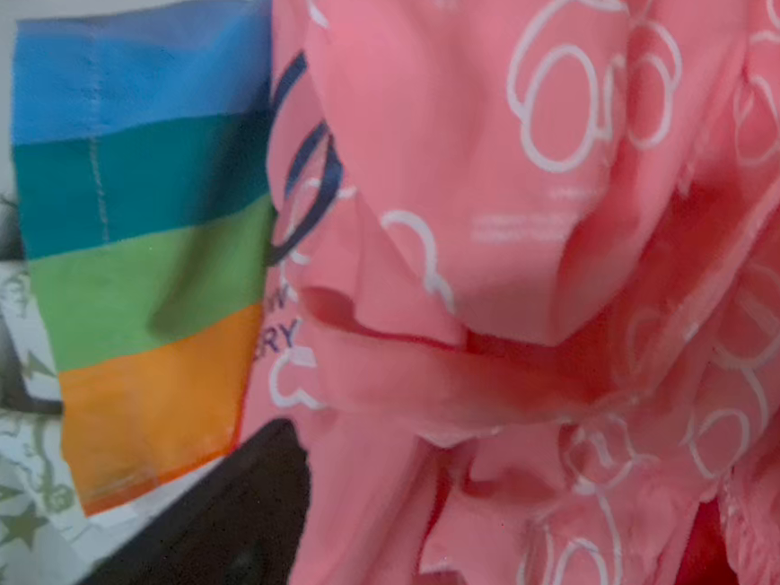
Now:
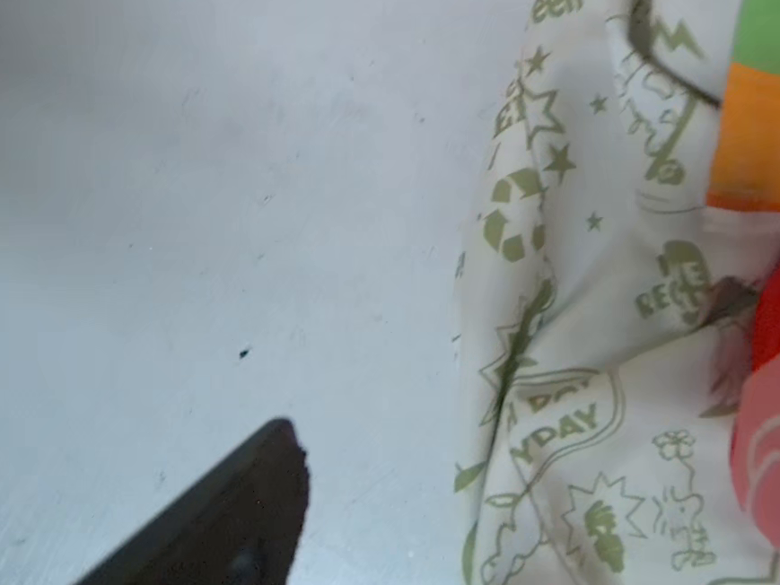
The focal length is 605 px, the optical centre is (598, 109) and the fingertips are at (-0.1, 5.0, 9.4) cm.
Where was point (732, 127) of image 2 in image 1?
[75, 430]
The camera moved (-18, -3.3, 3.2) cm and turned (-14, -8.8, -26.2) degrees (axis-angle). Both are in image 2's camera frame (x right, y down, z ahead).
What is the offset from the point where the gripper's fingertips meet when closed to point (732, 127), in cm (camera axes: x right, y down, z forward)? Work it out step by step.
Match in image 1: (75, 430)
Lens distortion: small
With the camera's turn undone = (75, 430) rotated by (14, 8.8, 26.2) degrees = (195, 43)
Shift in x = 195 - 732 = -537 px
Pixels from centre = 195 - 598 = -403 px
Depth = (focal length · move right - pixels from centre · move ahead) / shift = (605 · (-18) - (-403) · 3.2) / (-537) = (-10890 - (-1289.6)) / (-537) = -9600.4 / (-537) = 17.9 cm
Right of the camera = (x - centre x) · depth / focal length = (732 - 598) · 17.9 / 605 = 4.0 cm
Down from the camera = (y - centre y) · depth / focal length = (127 - 109) · 17.9 / 605 = 0.5 cm
From the fingertips = (right, down, depth) - fingertips = (4.0, 0.5, 17.9) - (-0.1, 5.0, 9.4) = (4.1, -4.5, 8.5) cm
Would the fingertips close on that exact spot? no
